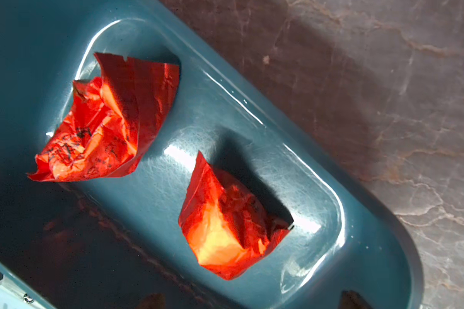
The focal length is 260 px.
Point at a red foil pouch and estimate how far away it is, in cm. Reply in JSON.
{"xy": [102, 139], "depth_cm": 14.9}
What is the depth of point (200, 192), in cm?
16.3
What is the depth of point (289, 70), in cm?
16.3
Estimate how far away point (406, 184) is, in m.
0.170
